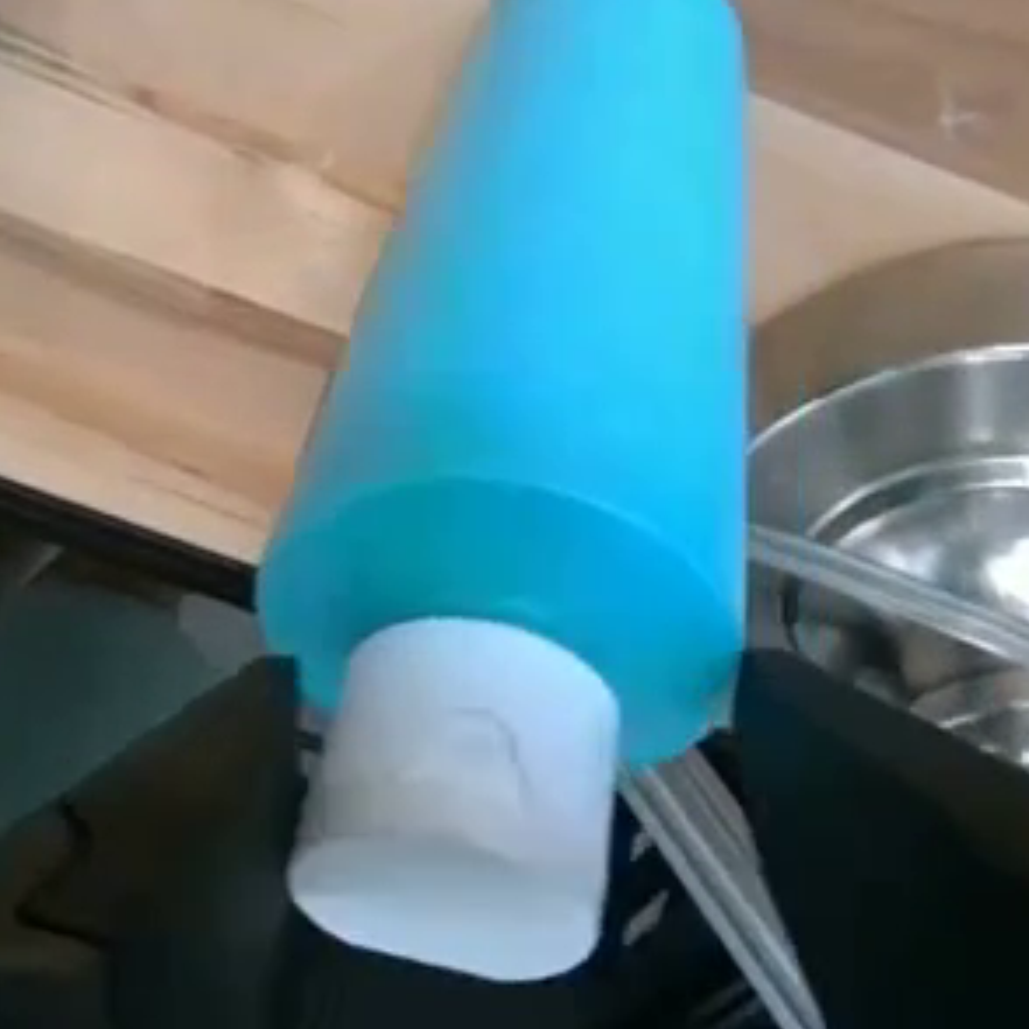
Select the object that is smaller in real life: the blue bottle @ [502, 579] or the white cap @ [449, 869].
[a] the white cap
[b] the blue bottle
=> a
The blue bottle stays where it is. Does the white cap @ [449, 869] need to move up or down in the image to get there?
[a] up
[b] down
=> a
